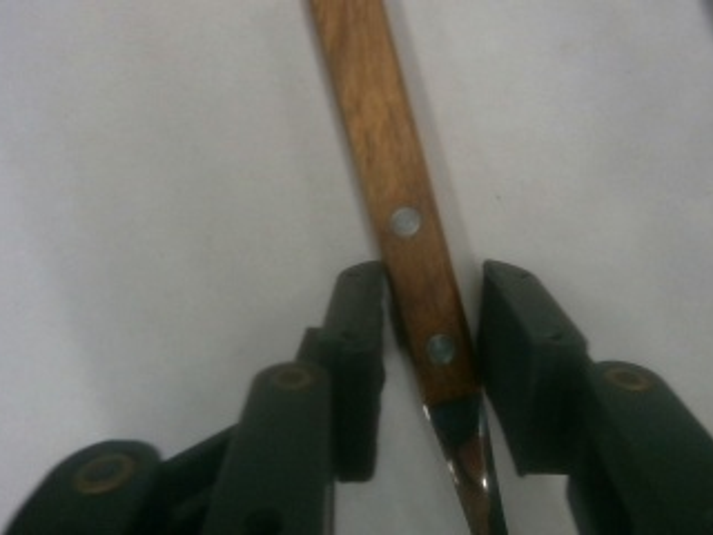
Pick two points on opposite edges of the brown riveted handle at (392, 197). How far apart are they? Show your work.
Physical size ≈ 1.3 cm
Edges: (368, 204), (429, 187)
Apparent size = √((429 − 368)² + (204 − 187)²) = 63 px
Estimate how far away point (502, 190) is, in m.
0.113
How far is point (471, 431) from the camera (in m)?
0.086
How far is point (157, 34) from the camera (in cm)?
11.7
